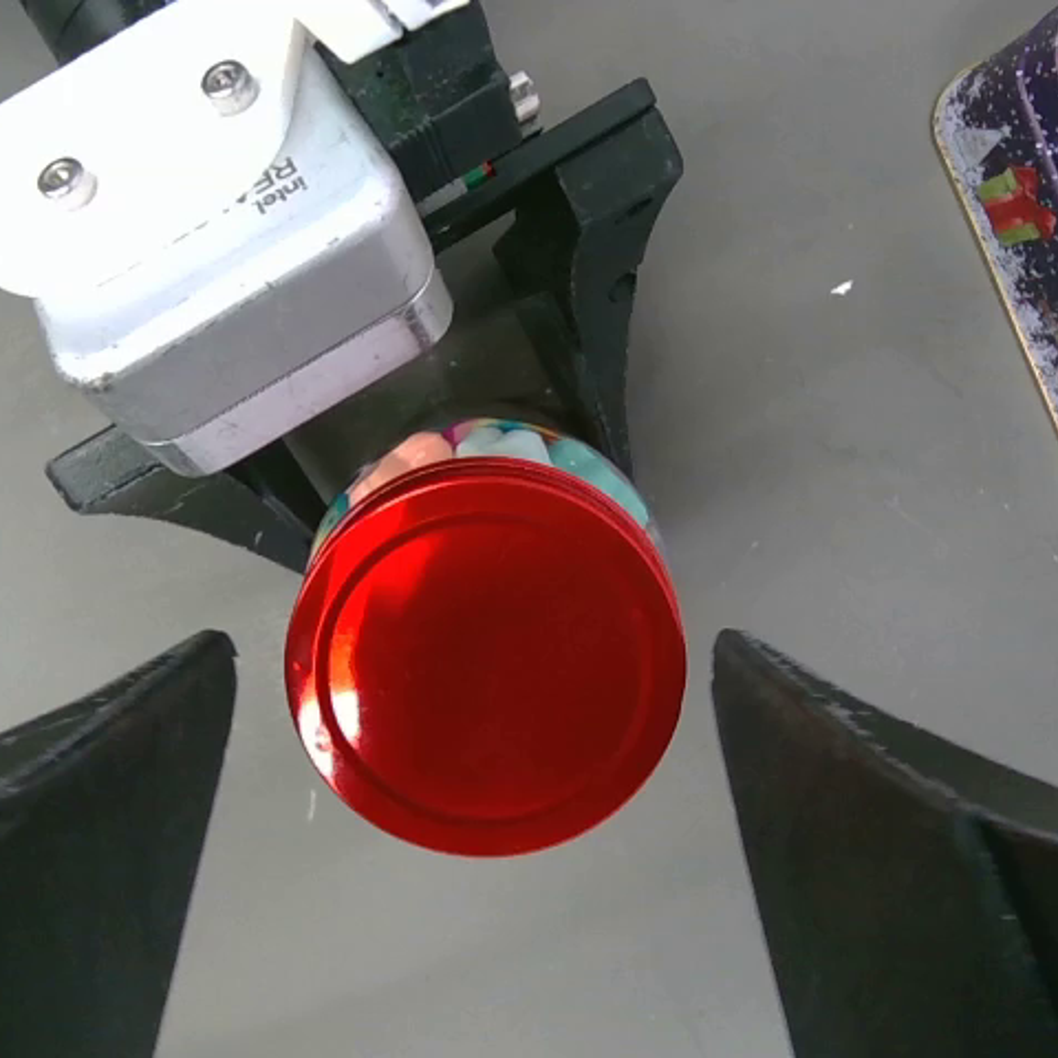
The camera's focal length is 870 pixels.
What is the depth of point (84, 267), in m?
0.09
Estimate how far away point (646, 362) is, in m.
0.25
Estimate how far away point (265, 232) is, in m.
0.09
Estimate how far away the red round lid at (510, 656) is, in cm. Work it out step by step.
Actual span ≈ 6.0 cm
Opposite edges: (287, 656), (684, 656)
Apparent span = 684 - 287 = 397 px
Depth = focal length × actual span / apparent span = 870 × 6.0 / 397 = 13.1 cm
